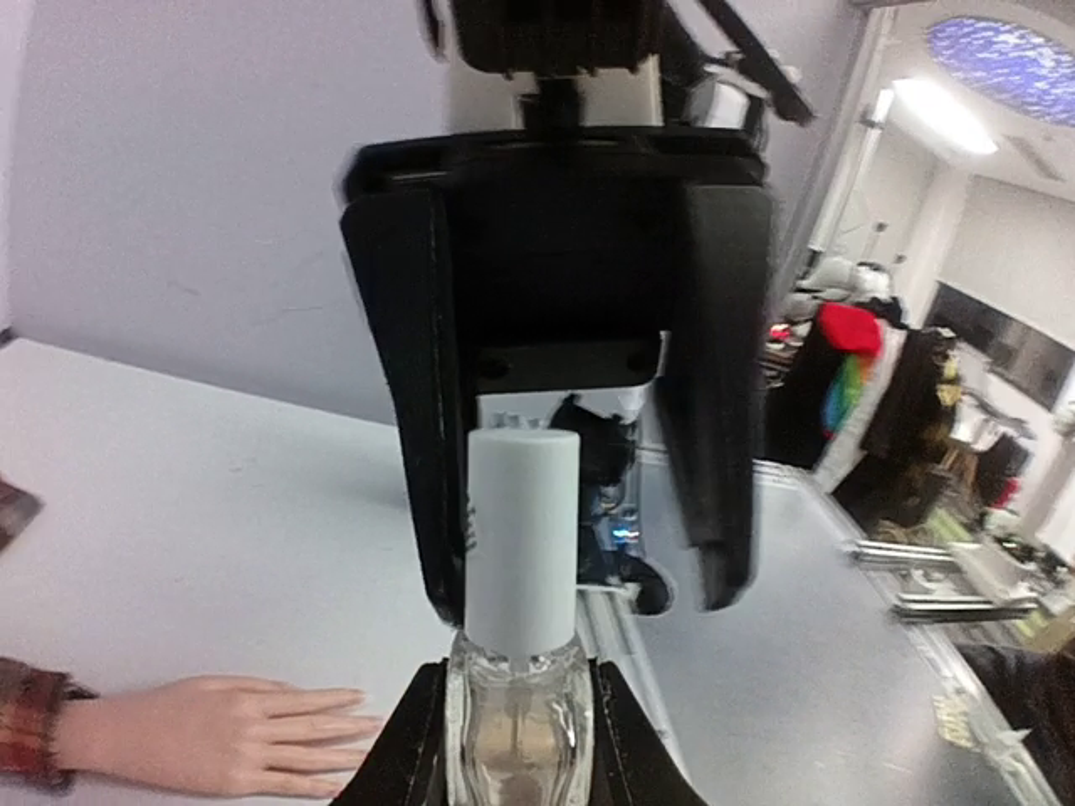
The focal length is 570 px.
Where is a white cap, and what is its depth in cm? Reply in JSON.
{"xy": [521, 538], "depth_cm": 7.6}
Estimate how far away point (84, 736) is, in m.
0.216
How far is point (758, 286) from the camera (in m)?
0.097
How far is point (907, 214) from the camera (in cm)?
369.9
